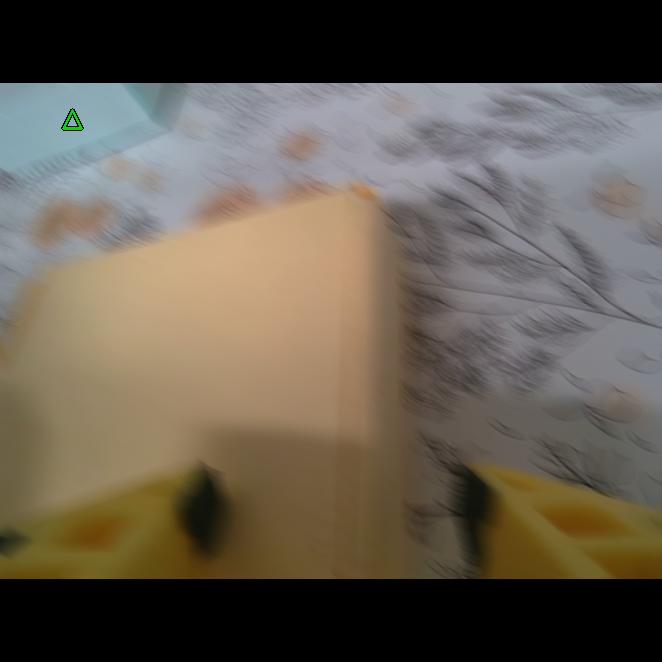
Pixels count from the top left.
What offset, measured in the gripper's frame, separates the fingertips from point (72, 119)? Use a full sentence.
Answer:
To touch point (72, 119), the robot must shift its gripper 6.5in to the left, 3.4in up and 8.6in forward.
